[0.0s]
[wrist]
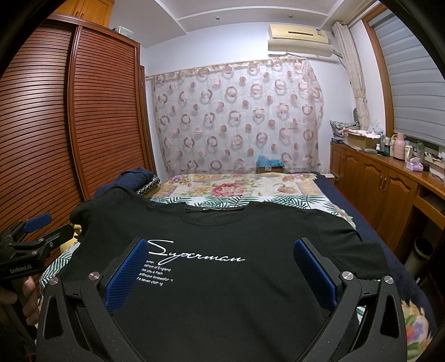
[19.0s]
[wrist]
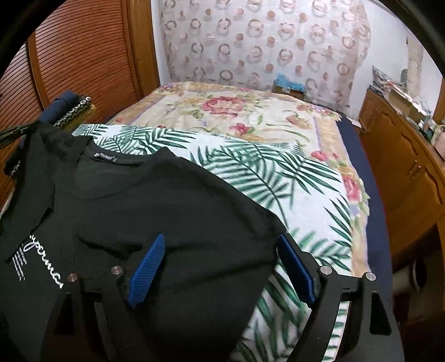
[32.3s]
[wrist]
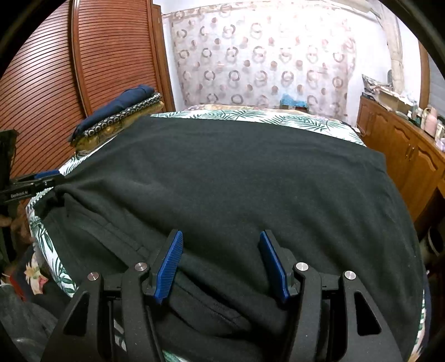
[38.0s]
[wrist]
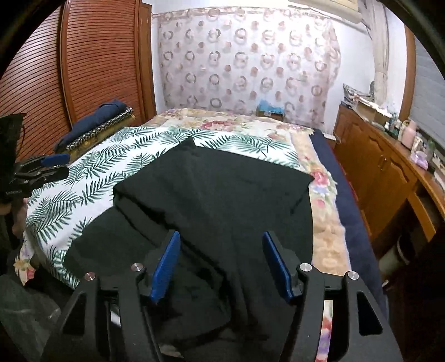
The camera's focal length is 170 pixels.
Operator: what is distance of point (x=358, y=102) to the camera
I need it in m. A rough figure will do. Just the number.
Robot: 1.2
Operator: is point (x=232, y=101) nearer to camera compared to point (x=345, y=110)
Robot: no
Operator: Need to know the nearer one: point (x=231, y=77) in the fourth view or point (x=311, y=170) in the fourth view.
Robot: point (x=311, y=170) in the fourth view
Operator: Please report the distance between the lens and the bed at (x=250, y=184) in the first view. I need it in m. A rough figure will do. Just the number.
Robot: 1.3
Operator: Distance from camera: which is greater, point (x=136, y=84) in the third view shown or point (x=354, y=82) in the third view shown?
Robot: point (x=354, y=82) in the third view shown
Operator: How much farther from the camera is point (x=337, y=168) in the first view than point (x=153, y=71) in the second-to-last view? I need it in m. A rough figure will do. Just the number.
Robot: 0.7
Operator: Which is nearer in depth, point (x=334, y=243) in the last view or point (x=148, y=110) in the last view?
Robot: point (x=334, y=243) in the last view
